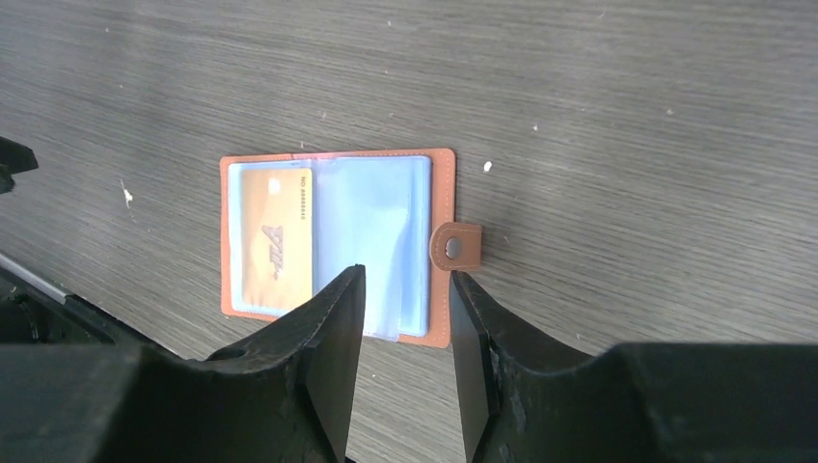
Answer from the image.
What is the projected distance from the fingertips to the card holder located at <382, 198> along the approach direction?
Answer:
3.0 inches
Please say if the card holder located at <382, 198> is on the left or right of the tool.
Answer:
left
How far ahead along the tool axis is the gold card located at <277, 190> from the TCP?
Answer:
3.9 inches
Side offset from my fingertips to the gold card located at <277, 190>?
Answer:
3.1 inches to the left
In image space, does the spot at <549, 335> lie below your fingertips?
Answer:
yes
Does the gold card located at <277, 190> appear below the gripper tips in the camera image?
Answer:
no
